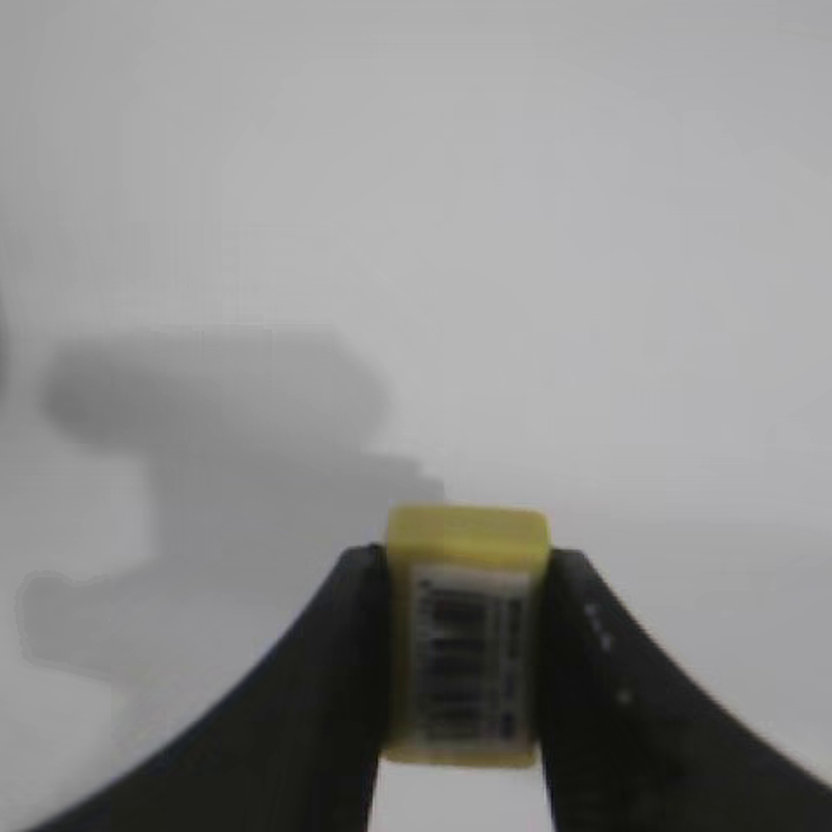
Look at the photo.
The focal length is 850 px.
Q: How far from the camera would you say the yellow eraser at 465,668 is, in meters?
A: Approximately 0.109 m.
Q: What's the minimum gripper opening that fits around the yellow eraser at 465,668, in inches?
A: 0.7 in wide.
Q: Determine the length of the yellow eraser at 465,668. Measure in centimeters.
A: I'd say 3.4 cm.
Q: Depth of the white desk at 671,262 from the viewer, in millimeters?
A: The depth is 198 mm.
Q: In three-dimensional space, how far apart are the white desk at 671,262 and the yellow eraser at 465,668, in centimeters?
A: approx 12.1 cm
